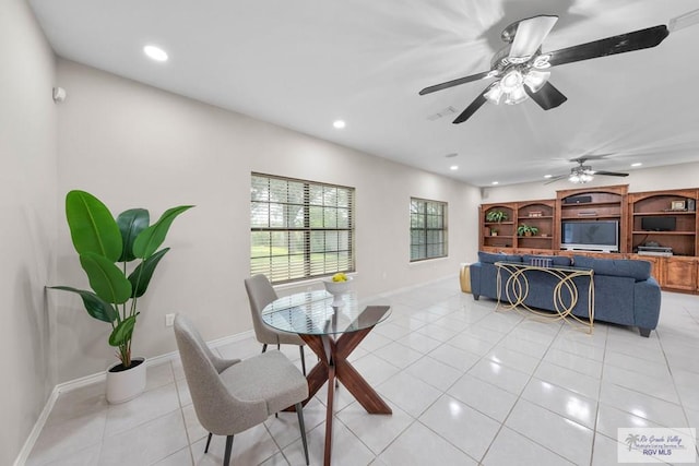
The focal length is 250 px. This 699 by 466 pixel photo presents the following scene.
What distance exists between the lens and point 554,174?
616cm

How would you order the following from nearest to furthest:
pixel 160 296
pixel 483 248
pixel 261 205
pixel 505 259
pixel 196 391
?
pixel 196 391 < pixel 160 296 < pixel 261 205 < pixel 505 259 < pixel 483 248

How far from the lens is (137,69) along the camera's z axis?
87.6 inches

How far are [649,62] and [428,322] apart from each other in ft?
11.0

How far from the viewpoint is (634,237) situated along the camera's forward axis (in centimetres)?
584

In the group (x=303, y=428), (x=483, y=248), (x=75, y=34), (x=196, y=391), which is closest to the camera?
(x=196, y=391)

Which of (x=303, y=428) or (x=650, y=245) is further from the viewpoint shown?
(x=650, y=245)

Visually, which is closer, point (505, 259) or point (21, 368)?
point (21, 368)

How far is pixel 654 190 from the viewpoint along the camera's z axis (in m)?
5.52

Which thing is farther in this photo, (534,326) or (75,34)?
(534,326)

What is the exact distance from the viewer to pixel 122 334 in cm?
184

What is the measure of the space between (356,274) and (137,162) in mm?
3162

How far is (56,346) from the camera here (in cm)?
205

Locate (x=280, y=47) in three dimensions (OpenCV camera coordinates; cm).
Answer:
(-53, -143, 195)

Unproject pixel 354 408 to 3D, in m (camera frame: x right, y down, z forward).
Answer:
(0.04, 1.31, 1.89)

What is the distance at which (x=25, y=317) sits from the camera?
62.4 inches

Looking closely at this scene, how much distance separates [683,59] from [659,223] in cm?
539

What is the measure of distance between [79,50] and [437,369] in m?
4.06

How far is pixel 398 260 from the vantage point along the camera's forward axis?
16.9 ft

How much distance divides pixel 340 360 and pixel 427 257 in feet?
15.7

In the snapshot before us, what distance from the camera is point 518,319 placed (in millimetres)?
3668

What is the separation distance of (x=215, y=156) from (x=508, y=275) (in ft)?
14.9

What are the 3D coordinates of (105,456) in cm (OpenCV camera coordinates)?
(-144, 132, 150)
